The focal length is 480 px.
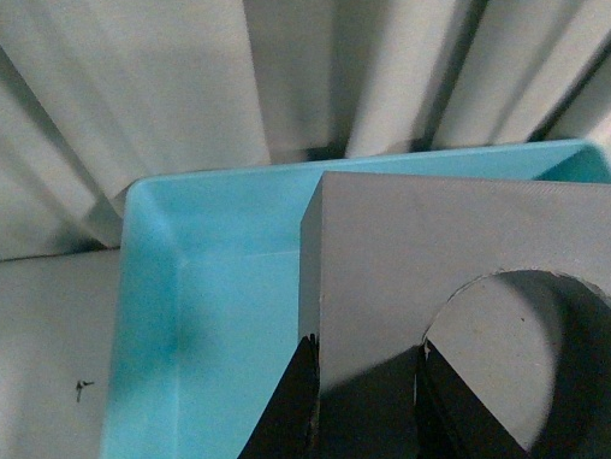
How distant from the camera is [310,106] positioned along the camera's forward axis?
300 mm

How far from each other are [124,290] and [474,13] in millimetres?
246

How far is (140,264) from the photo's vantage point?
11.76 inches

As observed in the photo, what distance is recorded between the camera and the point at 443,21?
247 mm

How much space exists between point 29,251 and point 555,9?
39.9 centimetres

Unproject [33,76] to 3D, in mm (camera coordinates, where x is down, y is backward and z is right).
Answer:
(-69, -218, -123)

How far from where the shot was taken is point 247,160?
1.018ft

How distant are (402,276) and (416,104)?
0.227 m

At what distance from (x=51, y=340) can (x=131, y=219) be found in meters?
0.145

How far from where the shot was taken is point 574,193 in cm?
10.3

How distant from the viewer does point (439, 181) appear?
100 mm

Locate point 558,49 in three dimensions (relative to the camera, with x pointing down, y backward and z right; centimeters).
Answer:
(-9.7, -25.8, 13.7)

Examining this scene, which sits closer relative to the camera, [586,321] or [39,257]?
[586,321]

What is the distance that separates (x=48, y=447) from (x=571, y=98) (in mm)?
427

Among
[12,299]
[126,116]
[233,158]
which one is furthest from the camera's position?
[12,299]

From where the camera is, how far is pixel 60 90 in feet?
0.740

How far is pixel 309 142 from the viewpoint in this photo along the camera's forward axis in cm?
32.7

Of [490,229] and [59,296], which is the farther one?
[59,296]

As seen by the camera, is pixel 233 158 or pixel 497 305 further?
pixel 233 158

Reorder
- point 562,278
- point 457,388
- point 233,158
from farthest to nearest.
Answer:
point 233,158, point 562,278, point 457,388

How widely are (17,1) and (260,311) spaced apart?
249mm

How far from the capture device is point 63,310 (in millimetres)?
377

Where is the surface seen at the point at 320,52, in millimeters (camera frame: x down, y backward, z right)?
(-97, -266, 8)
